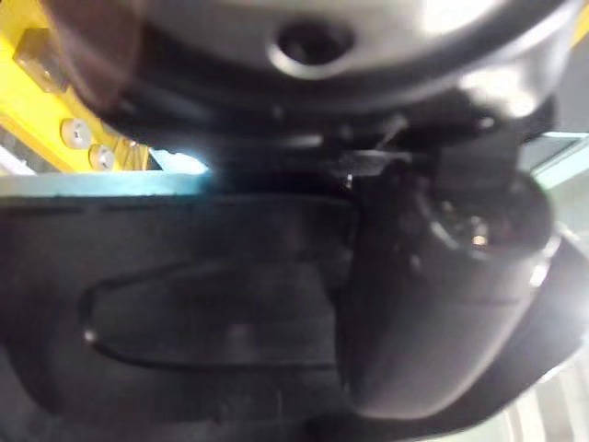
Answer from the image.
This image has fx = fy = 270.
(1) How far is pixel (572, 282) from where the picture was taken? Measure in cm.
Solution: around 11.6 cm
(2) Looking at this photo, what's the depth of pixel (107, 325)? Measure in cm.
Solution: around 11.8 cm
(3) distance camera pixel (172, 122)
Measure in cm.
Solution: around 5.1 cm
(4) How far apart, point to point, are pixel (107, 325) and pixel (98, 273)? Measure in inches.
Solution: around 1.2 in
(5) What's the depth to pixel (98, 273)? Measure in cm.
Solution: around 10.3 cm
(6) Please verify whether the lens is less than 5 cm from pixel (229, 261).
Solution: nope
